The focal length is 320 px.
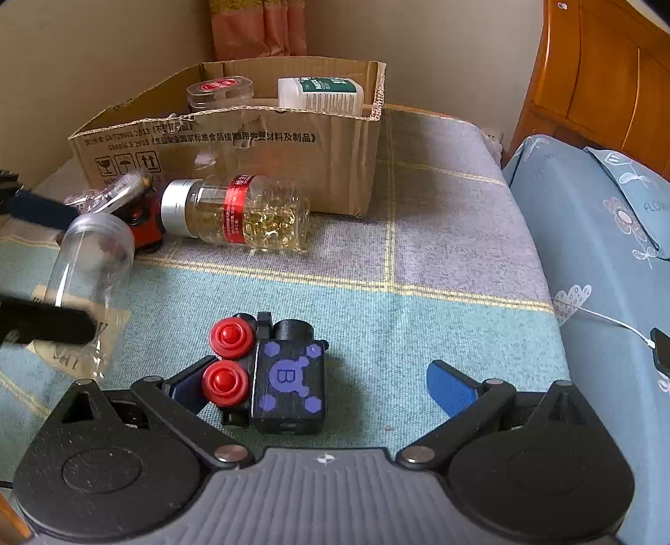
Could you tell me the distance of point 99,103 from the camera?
38.3cm

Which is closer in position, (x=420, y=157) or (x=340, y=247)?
(x=340, y=247)

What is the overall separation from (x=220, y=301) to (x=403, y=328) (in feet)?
0.34

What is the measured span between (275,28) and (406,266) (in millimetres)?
721

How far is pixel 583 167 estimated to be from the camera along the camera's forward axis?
607 millimetres

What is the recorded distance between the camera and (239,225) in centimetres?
17.4

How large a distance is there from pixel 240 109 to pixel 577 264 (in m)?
0.59

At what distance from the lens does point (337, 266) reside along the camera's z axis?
19.5 centimetres

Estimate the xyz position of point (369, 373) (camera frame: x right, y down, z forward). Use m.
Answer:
(0.017, 0.049, 0.150)

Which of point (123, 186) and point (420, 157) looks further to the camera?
point (420, 157)

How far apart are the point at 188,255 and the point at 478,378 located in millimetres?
193

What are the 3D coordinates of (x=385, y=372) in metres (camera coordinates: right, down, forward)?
(0.025, 0.049, 0.151)

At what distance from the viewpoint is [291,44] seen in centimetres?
67.1

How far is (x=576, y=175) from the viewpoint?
57.1 cm

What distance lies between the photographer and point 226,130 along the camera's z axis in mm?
176

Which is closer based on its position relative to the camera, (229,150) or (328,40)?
(229,150)

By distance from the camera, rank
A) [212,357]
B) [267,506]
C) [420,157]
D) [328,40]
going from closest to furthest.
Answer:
[267,506], [212,357], [420,157], [328,40]

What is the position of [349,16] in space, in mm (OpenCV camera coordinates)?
(51, -809, 755)

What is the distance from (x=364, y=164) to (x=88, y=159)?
0.735ft

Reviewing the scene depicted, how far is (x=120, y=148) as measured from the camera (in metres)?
0.18

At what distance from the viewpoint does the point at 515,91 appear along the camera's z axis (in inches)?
31.82

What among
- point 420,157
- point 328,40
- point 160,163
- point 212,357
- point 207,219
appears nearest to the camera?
point 212,357

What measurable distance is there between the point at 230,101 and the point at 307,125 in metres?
0.19
